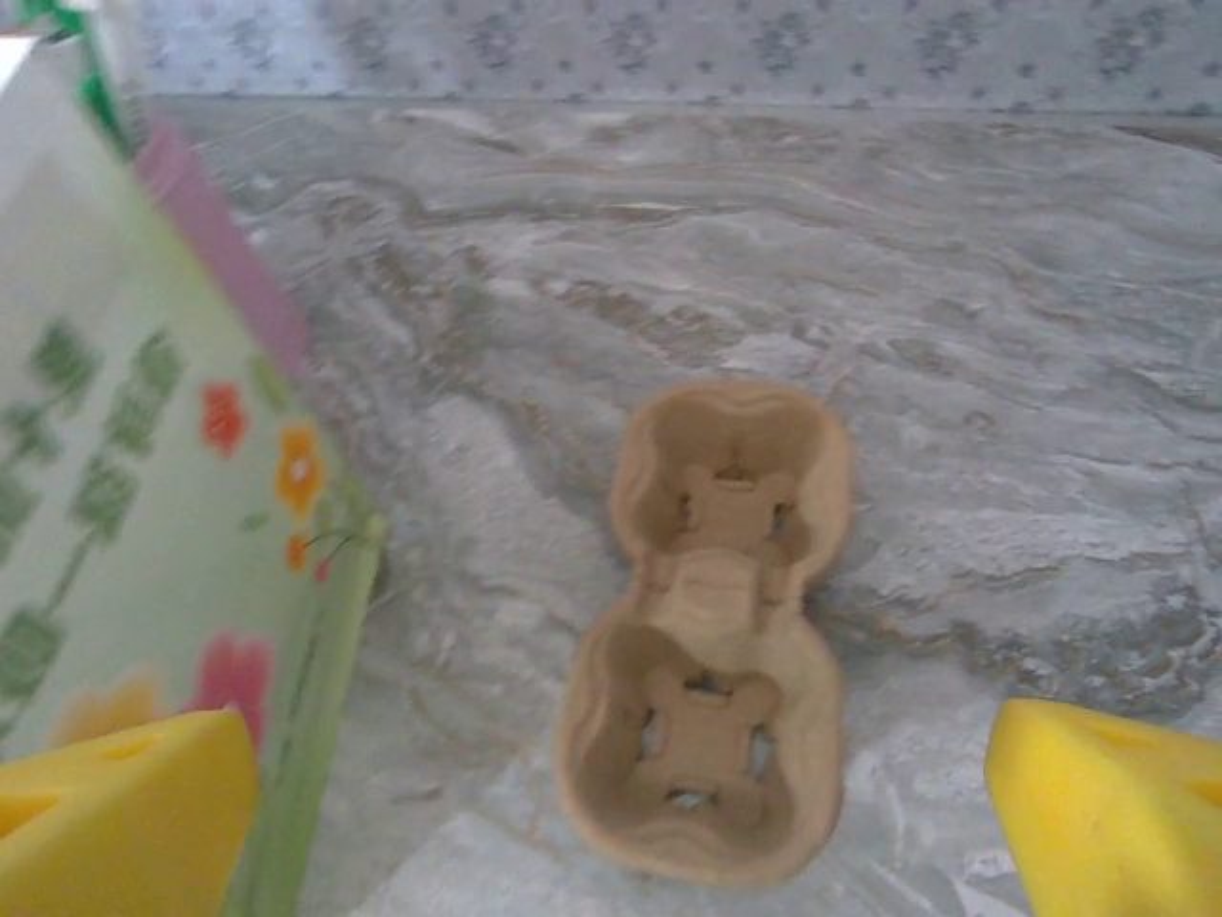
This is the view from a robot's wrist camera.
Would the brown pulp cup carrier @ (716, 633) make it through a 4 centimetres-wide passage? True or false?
False
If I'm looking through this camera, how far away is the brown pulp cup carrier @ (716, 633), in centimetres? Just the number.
30.2
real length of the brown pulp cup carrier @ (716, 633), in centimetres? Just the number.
21.4
